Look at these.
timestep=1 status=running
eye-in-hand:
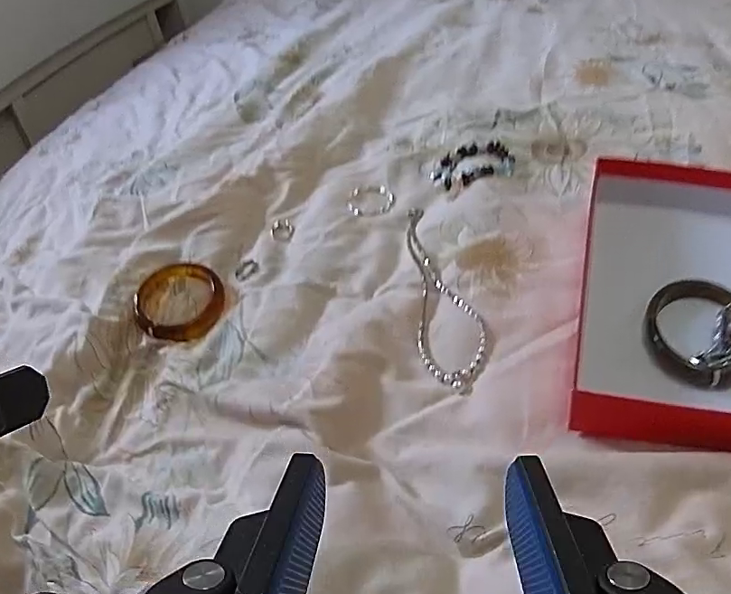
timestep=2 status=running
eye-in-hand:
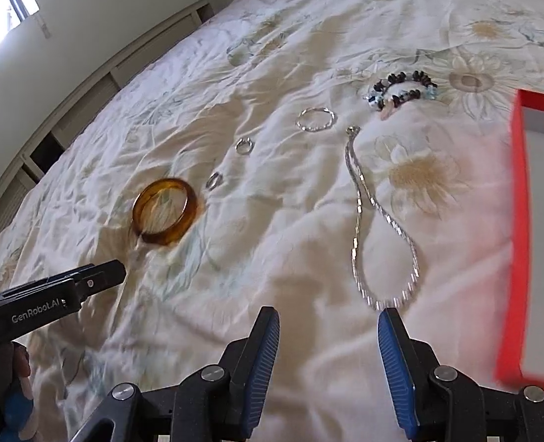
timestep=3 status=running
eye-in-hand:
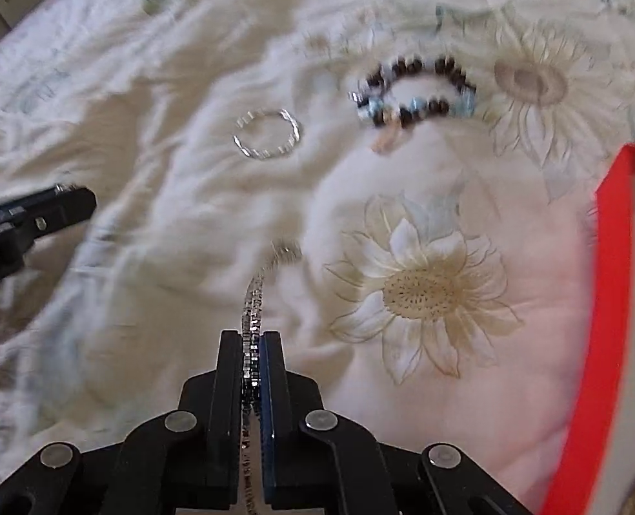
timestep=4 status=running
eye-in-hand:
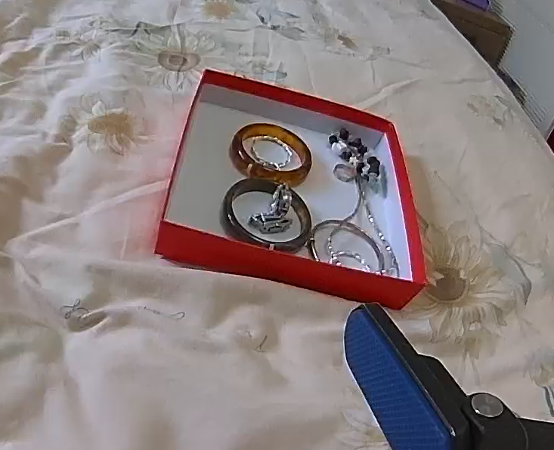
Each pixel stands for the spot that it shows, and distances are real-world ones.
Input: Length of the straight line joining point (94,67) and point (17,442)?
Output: 15.7 inches
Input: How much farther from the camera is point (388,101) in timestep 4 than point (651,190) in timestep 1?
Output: 7.7 inches
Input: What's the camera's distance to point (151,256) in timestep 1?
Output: 18.6 inches
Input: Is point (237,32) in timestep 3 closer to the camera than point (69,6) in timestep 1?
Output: Yes
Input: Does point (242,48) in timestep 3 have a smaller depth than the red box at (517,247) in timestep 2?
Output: No
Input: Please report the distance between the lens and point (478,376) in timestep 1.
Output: 12.5 inches
